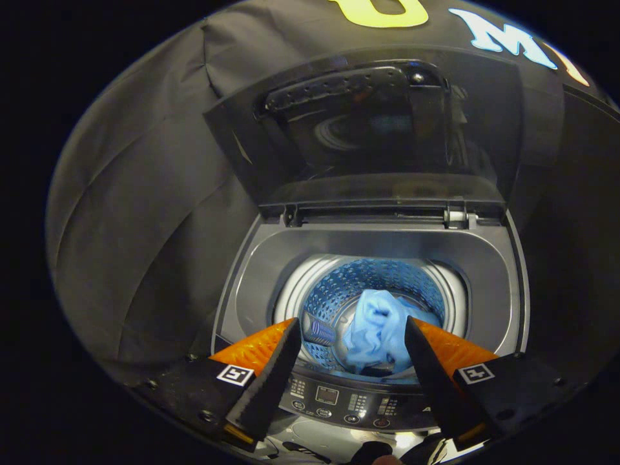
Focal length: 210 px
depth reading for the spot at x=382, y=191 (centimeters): 23.4
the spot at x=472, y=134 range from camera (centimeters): 13.7
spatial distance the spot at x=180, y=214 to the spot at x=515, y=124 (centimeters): 76.3
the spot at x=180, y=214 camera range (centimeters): 57.5
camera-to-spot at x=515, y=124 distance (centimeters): 9.9
